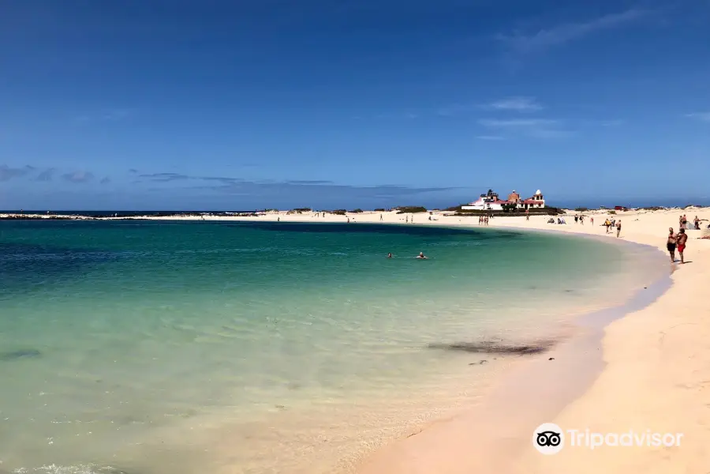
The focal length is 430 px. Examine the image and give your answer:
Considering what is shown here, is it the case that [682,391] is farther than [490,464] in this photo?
Yes

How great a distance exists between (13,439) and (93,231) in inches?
3008

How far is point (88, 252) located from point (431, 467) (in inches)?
1493

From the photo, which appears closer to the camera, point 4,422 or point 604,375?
point 4,422

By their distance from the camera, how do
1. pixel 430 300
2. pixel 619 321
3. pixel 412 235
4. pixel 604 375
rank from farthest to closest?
pixel 412 235 > pixel 430 300 > pixel 619 321 > pixel 604 375

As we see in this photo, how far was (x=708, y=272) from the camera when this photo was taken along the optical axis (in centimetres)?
1811

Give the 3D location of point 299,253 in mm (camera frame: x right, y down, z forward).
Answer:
(-4279, 1305, 33469)

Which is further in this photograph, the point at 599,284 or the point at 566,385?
the point at 599,284

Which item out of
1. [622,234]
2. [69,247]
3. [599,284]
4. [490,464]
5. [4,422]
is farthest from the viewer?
[622,234]

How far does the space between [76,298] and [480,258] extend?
22.4 m

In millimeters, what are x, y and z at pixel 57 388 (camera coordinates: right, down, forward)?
(-5041, 2557, 7363)

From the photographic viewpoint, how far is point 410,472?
4.84 metres

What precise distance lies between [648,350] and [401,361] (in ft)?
15.7

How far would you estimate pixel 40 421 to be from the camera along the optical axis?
20.4ft

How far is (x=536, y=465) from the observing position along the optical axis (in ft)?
15.7

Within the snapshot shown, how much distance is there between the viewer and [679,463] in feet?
14.6

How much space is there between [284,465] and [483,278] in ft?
52.3

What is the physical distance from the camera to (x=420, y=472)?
15.8 feet

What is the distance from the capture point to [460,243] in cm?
4372

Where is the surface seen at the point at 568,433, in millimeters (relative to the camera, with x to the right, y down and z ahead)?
(2687, 2468, 5477)

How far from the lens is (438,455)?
5137mm

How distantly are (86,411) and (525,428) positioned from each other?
6.33 metres

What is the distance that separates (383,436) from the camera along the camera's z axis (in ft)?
18.7
